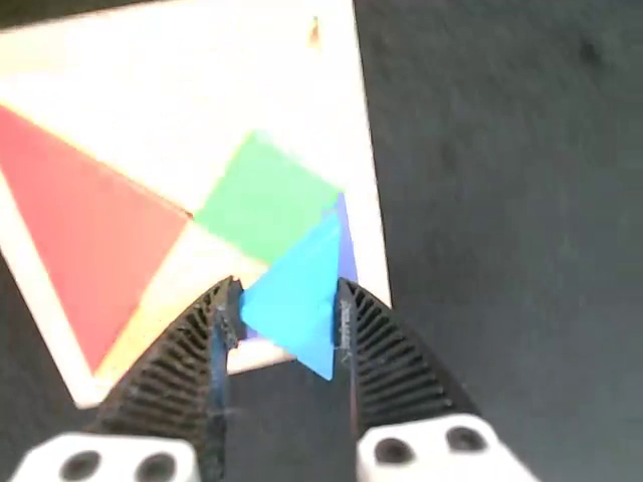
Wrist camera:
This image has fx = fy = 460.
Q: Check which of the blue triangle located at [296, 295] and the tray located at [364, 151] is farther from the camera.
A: tray
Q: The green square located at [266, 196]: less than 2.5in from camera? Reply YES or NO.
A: NO
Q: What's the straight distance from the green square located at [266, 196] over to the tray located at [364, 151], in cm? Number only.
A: 3.8
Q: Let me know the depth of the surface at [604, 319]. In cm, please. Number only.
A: 21.3
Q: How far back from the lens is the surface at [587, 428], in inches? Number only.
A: 9.4
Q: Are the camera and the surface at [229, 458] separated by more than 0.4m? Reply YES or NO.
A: NO
